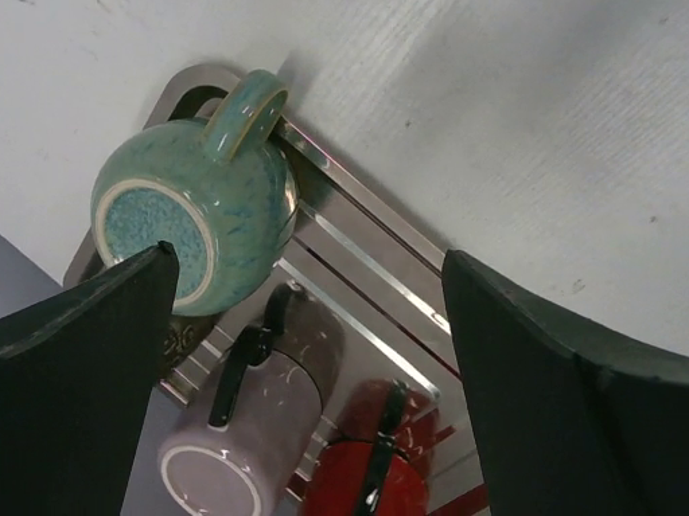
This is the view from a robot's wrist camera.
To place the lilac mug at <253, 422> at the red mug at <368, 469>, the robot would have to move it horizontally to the right in the image.
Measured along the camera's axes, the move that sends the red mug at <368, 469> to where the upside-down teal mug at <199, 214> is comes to 8.7 centimeters to the left, 17.0 centimeters up and 9.6 centimeters back.
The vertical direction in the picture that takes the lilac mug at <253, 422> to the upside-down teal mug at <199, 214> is up.
